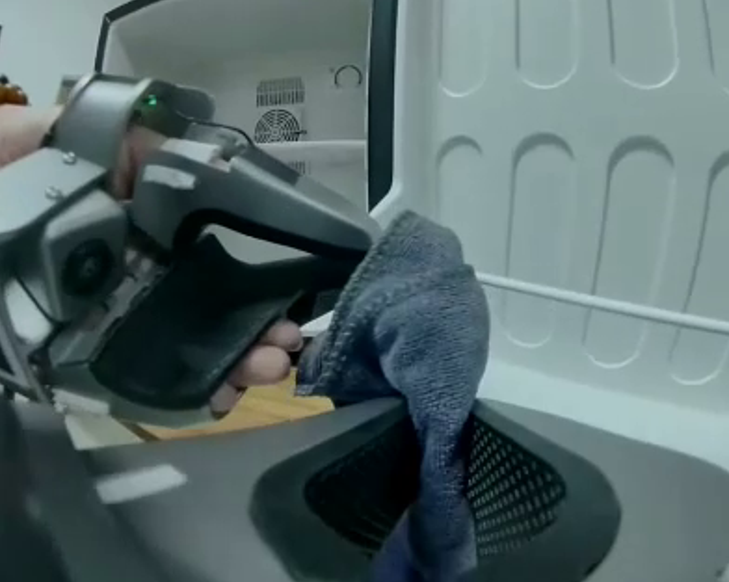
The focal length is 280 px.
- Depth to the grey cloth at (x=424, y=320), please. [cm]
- About 9.1 centimetres.
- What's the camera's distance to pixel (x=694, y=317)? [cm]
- Roughly 9.4 centimetres.
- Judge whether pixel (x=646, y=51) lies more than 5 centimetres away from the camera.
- Yep.
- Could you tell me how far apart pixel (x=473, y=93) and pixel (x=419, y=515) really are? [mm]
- Straight line: 237 millimetres.
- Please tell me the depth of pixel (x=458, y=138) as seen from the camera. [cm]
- Maybe 17.4 centimetres.
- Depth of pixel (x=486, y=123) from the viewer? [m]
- It's about 0.156 metres away.
